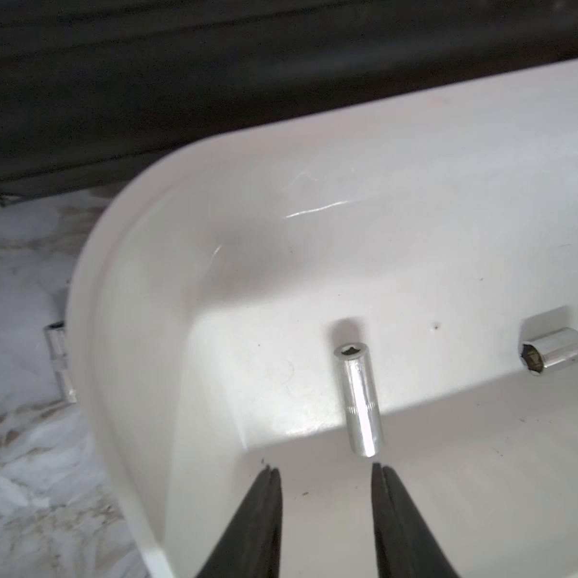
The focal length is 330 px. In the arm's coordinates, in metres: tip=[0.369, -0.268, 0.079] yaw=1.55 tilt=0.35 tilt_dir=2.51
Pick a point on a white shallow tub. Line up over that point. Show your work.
White shallow tub: at (445, 221)
Where the gripper would land: (302, 388)
Error right in the picture: about 0.066 m
Error up in the picture: about 0.072 m
Picture right, in the arm's axes = (cos(yaw), sin(yaw)) = (cos(1.55), sin(1.55)) = (0.021, 1.000)
Picture up, in the arm's axes = (-sin(yaw), cos(yaw)) = (-1.000, 0.021)
Move = error right * picture right + error up * picture up = 0.066 * (0.021, 1.000) + 0.072 * (-1.000, 0.021) = (-0.071, 0.068) m
New position = tip + move = (0.369, -0.268) + (-0.071, 0.068) = (0.298, -0.200) m
Length of the move = sqrt((-0.071)^2 + 0.068^2) = 0.098 m
Already lined up (within 0.02 m)? 0.098 >= 0.02, so no
